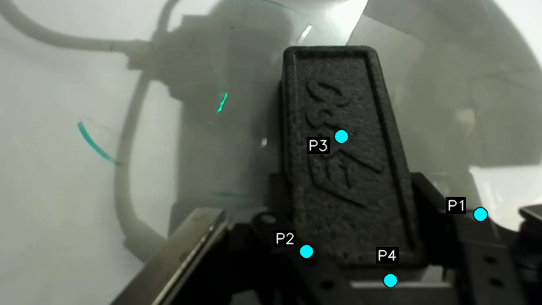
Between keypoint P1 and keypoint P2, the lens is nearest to keypoint P2.
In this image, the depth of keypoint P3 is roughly 162mm.
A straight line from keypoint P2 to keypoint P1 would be 63mm long.
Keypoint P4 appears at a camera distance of 128mm.
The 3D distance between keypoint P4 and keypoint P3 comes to 61mm.
